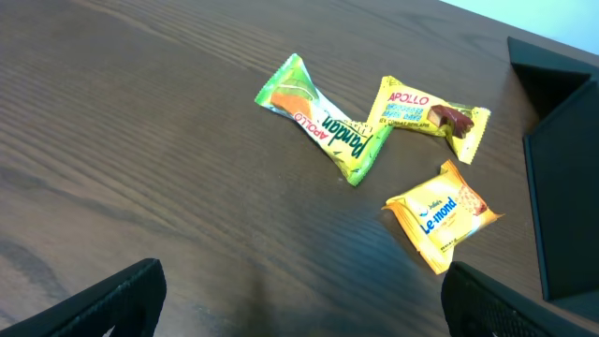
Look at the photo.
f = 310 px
1. For a person standing opposite the camera and facing it, which side of the yellow packet @ x=442, y=211 is the green packet @ x=350, y=139 on from their point of view, left or right?
right
2. Were the photo printed and hung upside down on a wall, which of the green packet @ x=350, y=139 or the yellow packet @ x=442, y=211 would be seen nearer the ceiling?
the yellow packet
3. If only the right half of the picture were kept, would the yellow packet @ x=442, y=211 be cropped out?
no
